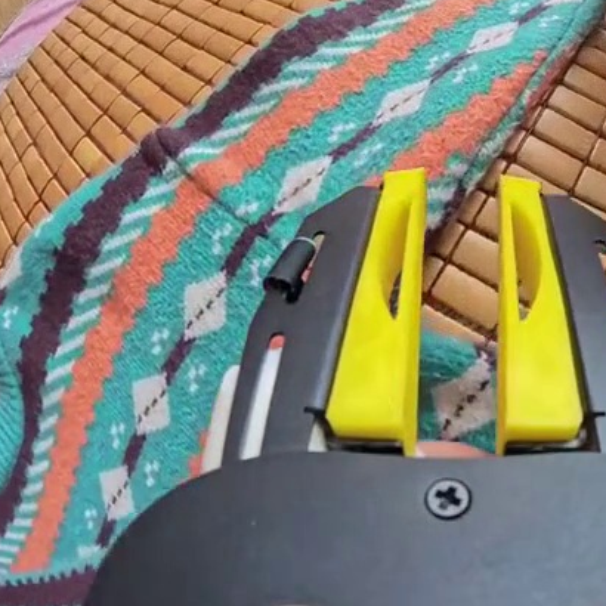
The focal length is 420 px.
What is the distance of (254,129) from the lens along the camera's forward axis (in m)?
0.27

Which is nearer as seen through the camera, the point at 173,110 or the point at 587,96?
the point at 587,96

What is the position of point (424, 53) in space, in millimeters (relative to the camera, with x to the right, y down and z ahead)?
(74, -165, 236)

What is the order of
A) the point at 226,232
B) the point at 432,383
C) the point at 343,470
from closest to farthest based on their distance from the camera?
the point at 343,470, the point at 432,383, the point at 226,232

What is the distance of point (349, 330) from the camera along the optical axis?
0.08 m

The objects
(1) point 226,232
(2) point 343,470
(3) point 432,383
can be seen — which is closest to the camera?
(2) point 343,470

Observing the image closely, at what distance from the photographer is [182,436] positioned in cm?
25.9

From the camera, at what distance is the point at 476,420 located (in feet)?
0.61

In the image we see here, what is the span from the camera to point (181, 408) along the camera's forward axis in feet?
0.86

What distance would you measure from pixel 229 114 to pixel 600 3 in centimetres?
29.5

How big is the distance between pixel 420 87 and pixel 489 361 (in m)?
0.17

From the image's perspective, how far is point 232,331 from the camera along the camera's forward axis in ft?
0.82

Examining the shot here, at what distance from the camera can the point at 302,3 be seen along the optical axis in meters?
0.32

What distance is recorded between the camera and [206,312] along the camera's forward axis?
26.1cm

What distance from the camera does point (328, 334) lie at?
0.08 metres

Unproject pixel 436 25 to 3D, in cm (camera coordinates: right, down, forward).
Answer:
(8.4, -19.4, 23.9)

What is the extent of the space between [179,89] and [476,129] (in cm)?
26.3

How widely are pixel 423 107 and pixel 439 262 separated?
0.316ft

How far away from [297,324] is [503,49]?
0.25m

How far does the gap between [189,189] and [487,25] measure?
23.7 cm

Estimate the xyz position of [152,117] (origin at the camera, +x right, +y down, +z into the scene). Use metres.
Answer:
(-0.140, -0.147, 0.343)

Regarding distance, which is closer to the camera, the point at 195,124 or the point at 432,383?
the point at 432,383

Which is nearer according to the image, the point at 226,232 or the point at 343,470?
the point at 343,470
